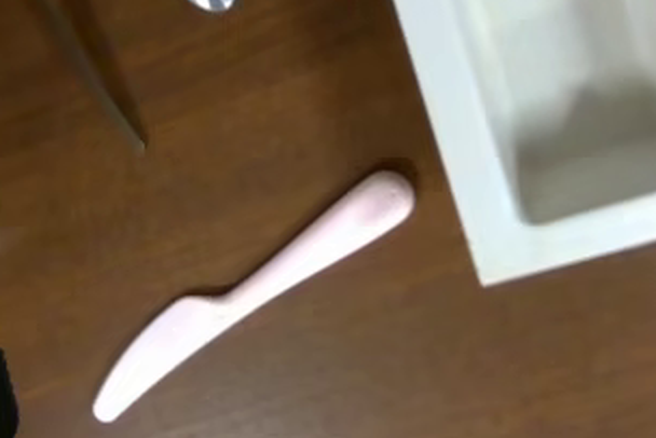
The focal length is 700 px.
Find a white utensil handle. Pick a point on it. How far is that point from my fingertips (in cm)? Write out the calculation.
Where the fingertips would meet: at (343, 381), depth ~ 9.5 cm
White utensil handle: at (374, 208), depth ~ 27.8 cm
Ahead = object depth - fingertip depth = 27.8 - 9.5 = 18.3 cm
Right of the fingertips ~ 1.0 cm
Down from the fingertips ~ -0.4 cm
Total distance = sqrt(ahead**2 + right**2 + down**2) = sqrt(18.3**2 + 1.0**2 + (-0.4)**2) = 18.3 cm
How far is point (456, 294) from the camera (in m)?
0.28
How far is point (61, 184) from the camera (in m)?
0.31
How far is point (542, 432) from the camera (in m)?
0.28
